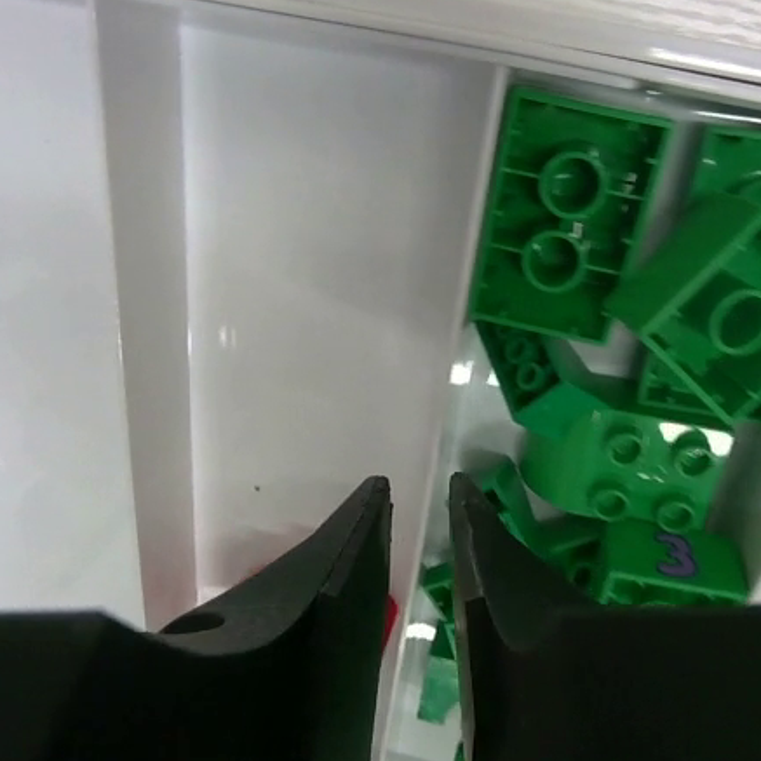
For the fingertips to be even with the green lego brick @ 573,178, the arm must advance 40 mm.
Horizontally, the green lego brick @ 573,178 is offset from the gripper to the right.
